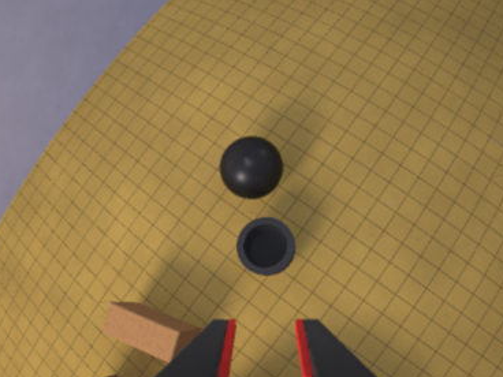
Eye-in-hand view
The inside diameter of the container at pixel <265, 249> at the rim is 1.1in.
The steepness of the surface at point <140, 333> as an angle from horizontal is 0°.
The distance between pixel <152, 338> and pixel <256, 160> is 5.0in.
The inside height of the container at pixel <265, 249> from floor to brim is 0.7in.
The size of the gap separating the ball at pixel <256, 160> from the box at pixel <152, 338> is 3.7in.
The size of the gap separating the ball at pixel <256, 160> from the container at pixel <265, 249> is 0.5in.
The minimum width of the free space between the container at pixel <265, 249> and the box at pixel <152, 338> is 2.2in.
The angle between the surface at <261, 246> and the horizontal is 0°.
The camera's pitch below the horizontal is 70°.
